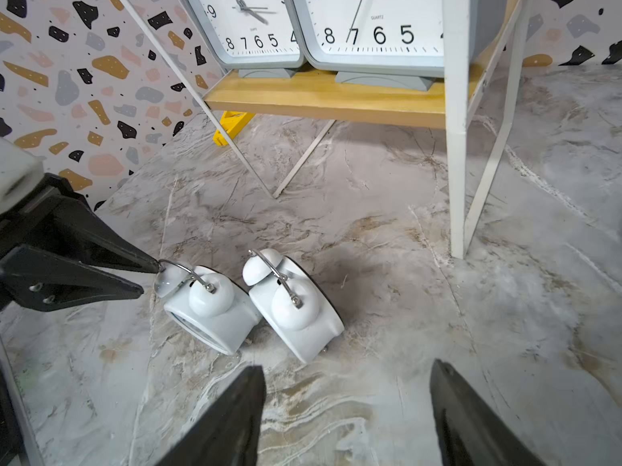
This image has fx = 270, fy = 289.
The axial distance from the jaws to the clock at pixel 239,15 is 25.5 cm.
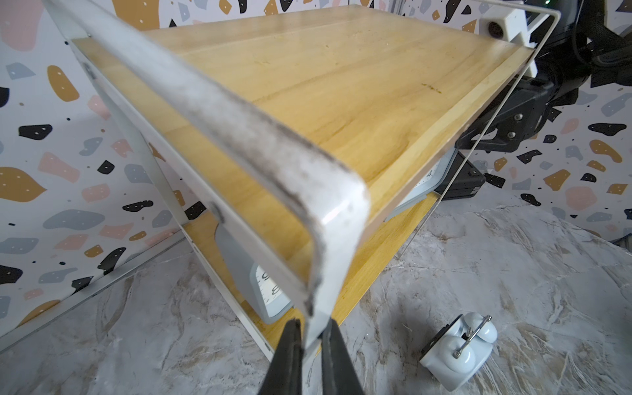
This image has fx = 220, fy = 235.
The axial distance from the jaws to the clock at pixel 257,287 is 5.3 cm.
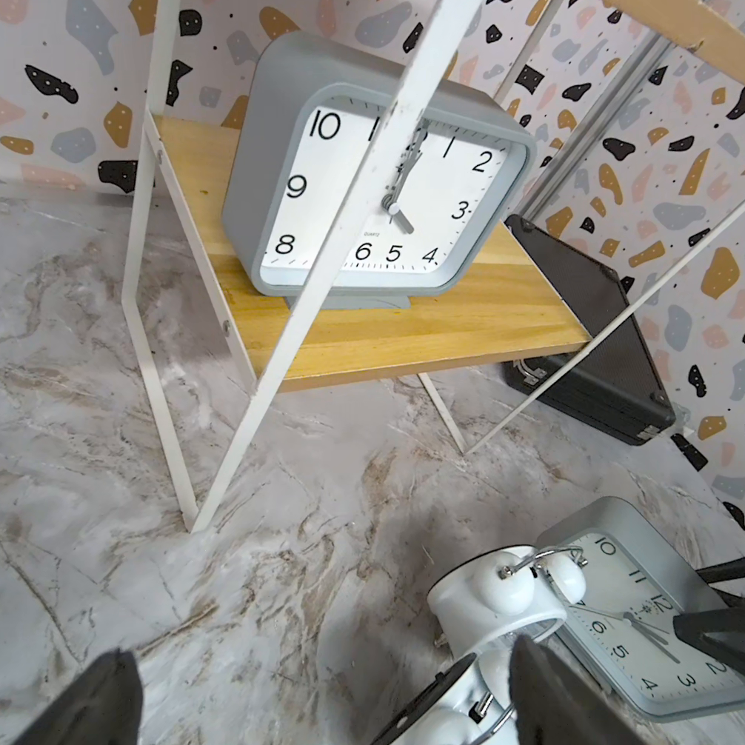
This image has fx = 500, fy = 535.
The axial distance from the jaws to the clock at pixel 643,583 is 19.4 cm.
